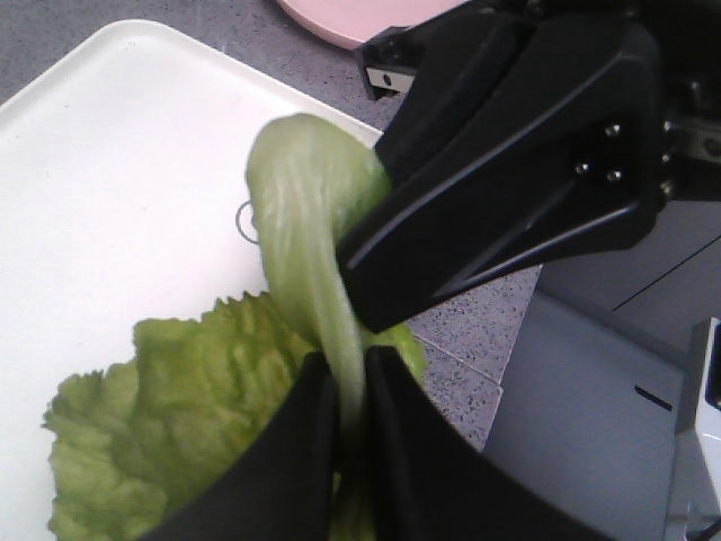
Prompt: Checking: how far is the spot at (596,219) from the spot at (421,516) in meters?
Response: 0.087 meters

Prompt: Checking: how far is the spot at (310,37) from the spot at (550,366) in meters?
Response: 1.036 meters

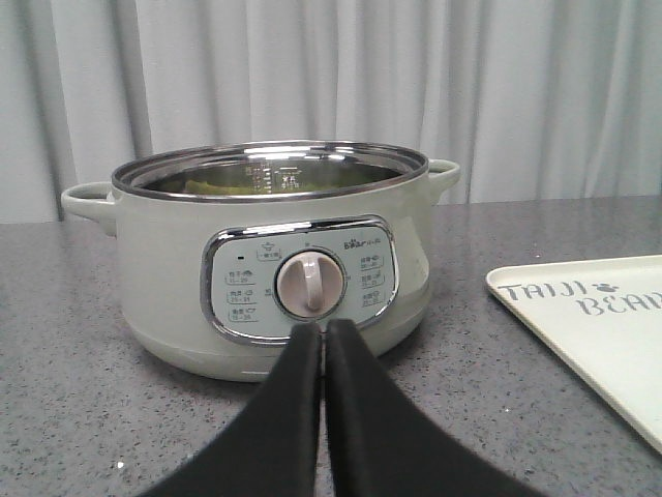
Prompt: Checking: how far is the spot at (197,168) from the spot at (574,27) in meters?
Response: 0.590 meters

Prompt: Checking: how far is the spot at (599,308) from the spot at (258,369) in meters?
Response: 0.294 meters

